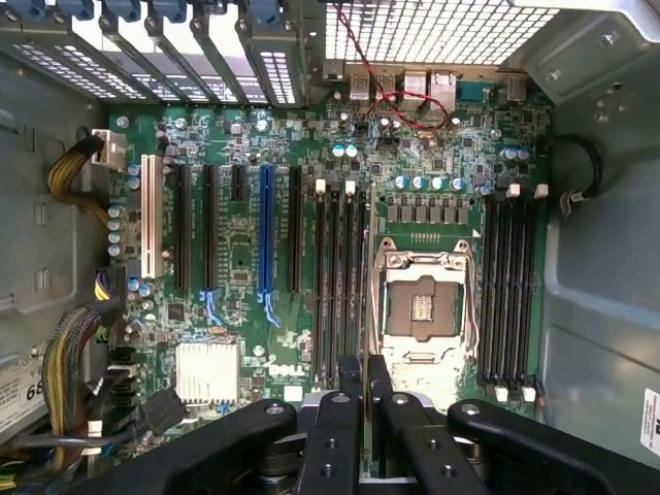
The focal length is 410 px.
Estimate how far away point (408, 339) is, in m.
0.299
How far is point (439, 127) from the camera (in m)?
0.293
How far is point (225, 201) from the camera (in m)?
0.295
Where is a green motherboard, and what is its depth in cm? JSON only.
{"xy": [283, 203], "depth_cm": 29.5}
